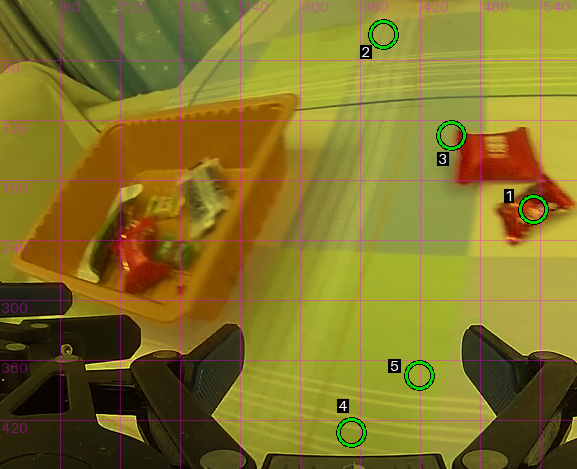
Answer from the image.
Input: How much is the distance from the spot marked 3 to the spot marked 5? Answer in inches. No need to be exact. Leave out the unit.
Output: 8
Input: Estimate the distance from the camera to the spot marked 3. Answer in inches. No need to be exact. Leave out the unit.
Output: 14
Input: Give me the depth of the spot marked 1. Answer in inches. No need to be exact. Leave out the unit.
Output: 10
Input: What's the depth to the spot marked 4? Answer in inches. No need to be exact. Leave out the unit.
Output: 10
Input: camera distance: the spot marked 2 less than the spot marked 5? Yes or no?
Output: No
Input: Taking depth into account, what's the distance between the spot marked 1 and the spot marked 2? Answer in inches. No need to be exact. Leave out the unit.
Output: 13
